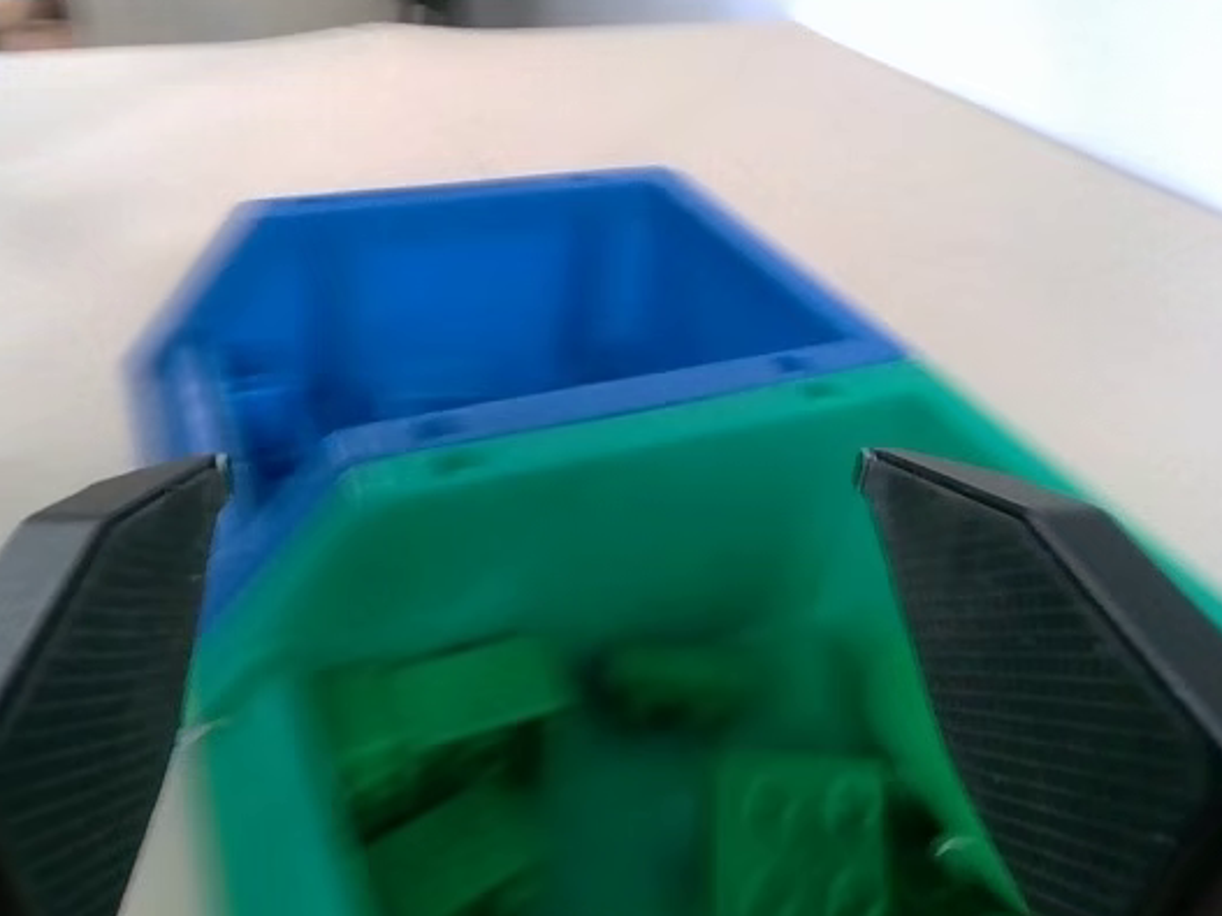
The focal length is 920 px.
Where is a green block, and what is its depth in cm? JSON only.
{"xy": [798, 822], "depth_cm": 18.4}
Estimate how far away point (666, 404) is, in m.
0.199
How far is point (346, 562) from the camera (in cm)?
17.3
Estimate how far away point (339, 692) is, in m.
0.180
